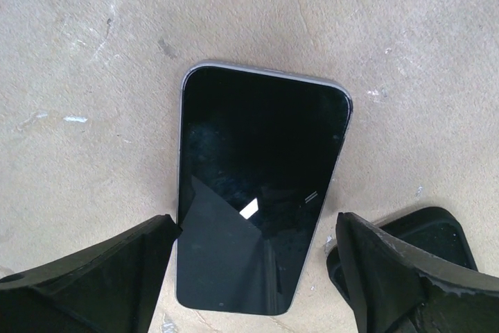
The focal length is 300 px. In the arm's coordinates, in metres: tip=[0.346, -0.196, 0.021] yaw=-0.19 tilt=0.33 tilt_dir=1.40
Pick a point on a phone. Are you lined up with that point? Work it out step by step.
Phone: at (265, 117)
Going straight down, the gripper lands at: (255, 218)
Gap right in the image ~ 0.005 m
Gap up in the image ~ 0.052 m
Image right, in the arm's axes = (cos(yaw), sin(yaw)) = (cos(-0.19), sin(-0.19)) = (0.982, -0.189)
Image up, in the arm's axes = (-sin(yaw), cos(yaw)) = (0.189, 0.982)
Move = gap right * image right + gap up * image up = 0.005 * (0.982, -0.189) + 0.052 * (0.189, 0.982) = (0.015, 0.050) m
Target = tip + move = (0.346, -0.196) + (0.015, 0.050) = (0.361, -0.146) m
Length of the move = sqrt(0.015**2 + 0.050**2) = 0.052 m
Lined up (within 0.02 m)? 0.052 >= 0.02, so no
